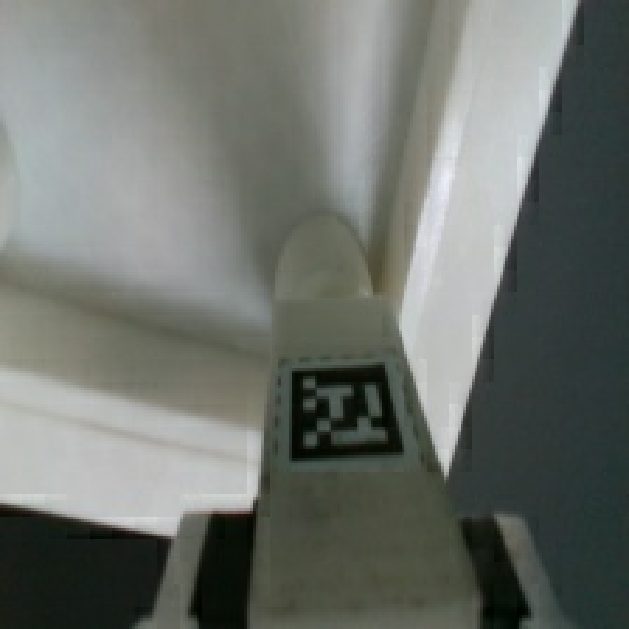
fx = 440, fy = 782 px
From the lens, pixel (428, 136) is about 124 millimetres away.
In this image, the depth of pixel (495, 495) is roughly 189 millimetres.
The z-distance from the camera to pixel (293, 164) is 143 millimetres.
The z-distance from the camera to pixel (546, 37) is 109 millimetres.
